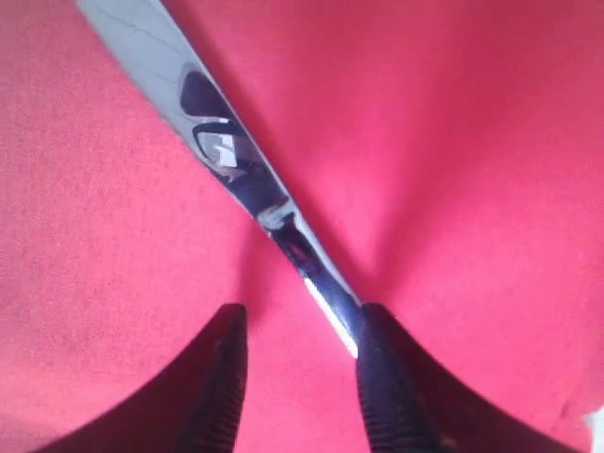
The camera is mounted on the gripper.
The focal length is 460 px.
Seen from the camera, the red cloth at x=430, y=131 lies at a depth of 5 inches.
The side of the gripper that the red cloth is on is the right.
According to the wrist camera, the red cloth sits relative to the claw's center line at 2 inches up.
